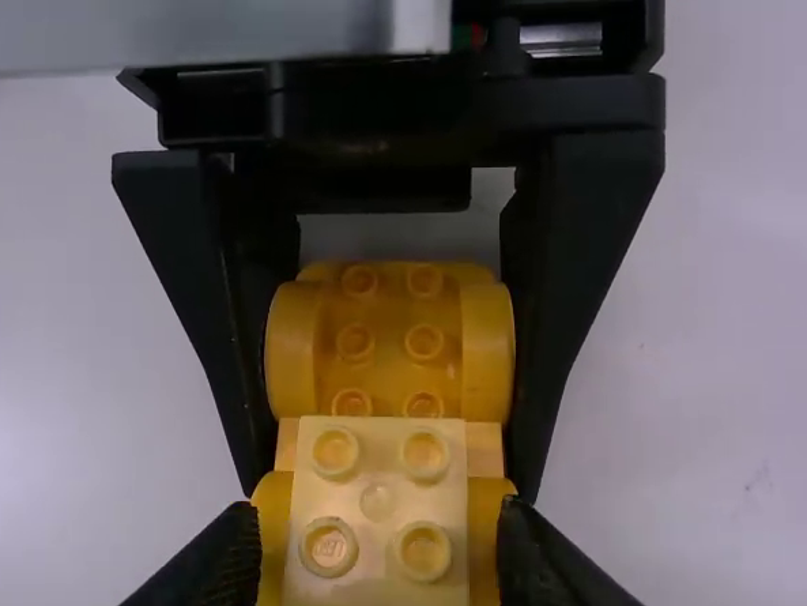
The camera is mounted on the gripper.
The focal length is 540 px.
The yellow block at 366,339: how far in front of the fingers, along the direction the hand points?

~0.025 meters

